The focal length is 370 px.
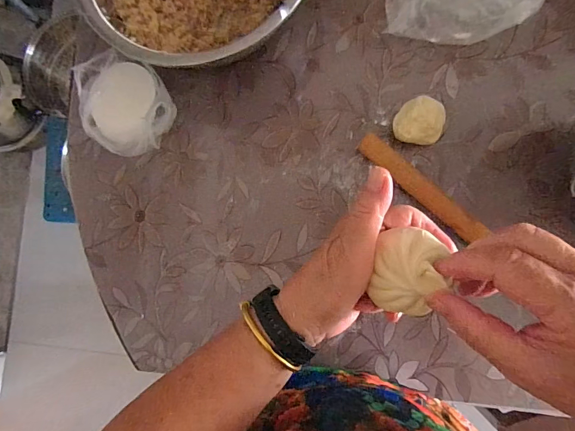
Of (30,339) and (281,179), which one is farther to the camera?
(30,339)

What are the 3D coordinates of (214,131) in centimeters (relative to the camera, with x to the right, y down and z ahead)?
(-10.9, -12.4, 54.4)

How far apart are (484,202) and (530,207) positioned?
0.06 m

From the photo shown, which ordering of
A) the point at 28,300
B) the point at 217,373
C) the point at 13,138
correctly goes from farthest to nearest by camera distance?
the point at 28,300
the point at 13,138
the point at 217,373

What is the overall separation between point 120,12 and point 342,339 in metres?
0.55

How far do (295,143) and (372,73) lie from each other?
14.8 cm

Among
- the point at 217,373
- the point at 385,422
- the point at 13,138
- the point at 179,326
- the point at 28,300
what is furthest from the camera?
the point at 28,300

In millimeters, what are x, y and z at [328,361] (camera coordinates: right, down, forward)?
(54, 193, 482)

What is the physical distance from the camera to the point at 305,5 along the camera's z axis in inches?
21.53

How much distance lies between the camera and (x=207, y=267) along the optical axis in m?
0.52

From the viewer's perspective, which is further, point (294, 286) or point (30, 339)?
point (30, 339)

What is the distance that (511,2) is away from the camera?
1.601 feet

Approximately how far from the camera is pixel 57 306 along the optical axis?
1.49 meters

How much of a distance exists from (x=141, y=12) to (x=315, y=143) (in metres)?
0.29

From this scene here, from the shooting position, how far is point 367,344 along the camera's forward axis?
1.602 feet

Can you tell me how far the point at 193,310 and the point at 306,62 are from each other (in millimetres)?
395

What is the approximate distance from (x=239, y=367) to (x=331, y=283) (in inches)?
3.41

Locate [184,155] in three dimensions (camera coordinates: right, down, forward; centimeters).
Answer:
(-15.4, -8.9, 54.7)

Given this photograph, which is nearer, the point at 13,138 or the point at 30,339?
the point at 13,138

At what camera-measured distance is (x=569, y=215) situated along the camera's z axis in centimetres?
48.4

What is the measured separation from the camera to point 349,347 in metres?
0.49

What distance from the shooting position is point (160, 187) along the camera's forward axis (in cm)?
54.4

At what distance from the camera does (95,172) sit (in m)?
0.55
